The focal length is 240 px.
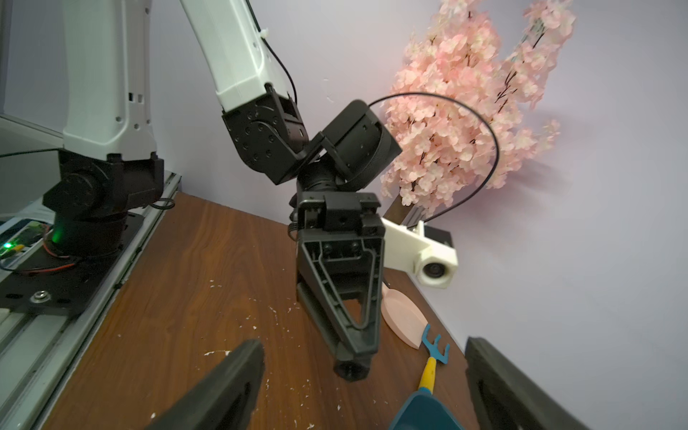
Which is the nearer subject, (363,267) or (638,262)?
(363,267)

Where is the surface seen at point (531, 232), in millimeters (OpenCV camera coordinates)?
(443, 37, 610)

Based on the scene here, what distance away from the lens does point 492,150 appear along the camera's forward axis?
19.95 inches

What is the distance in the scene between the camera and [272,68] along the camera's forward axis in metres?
0.256

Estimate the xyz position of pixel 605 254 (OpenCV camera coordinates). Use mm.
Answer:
(507, 71, 489)

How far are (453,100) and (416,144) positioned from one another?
0.344 ft

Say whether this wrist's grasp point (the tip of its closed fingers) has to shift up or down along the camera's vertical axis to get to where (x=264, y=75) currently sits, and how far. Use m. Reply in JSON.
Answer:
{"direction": "up", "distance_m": 0.181}

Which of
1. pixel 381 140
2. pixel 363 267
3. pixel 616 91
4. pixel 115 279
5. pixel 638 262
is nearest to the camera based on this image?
pixel 363 267

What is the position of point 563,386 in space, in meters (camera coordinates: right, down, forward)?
(0.423, 0.323, 0.489)

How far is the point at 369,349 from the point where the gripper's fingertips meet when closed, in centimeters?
5.5

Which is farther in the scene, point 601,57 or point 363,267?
point 601,57

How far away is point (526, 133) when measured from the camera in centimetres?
49.1

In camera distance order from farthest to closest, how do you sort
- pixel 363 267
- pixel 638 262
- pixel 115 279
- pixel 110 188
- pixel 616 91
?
pixel 616 91 > pixel 638 262 > pixel 115 279 > pixel 110 188 > pixel 363 267

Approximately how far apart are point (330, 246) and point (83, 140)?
0.300 meters

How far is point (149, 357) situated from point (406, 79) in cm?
64.0

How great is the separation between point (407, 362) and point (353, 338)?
42.8 cm

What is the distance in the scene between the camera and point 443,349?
1.984ft

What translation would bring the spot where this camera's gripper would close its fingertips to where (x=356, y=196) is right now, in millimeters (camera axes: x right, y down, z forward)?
(-5, -67, 105)

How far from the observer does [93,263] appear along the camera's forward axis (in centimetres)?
33.7

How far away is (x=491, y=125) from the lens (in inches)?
19.05

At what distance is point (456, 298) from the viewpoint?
0.723 m

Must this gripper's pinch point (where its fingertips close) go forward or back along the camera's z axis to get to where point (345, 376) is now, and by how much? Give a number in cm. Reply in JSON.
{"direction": "forward", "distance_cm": 6.2}

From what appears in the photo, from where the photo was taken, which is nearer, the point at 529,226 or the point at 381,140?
the point at 381,140

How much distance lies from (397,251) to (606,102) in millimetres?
672

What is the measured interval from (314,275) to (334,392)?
0.289 m

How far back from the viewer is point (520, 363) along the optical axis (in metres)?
0.557

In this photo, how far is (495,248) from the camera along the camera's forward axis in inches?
26.48
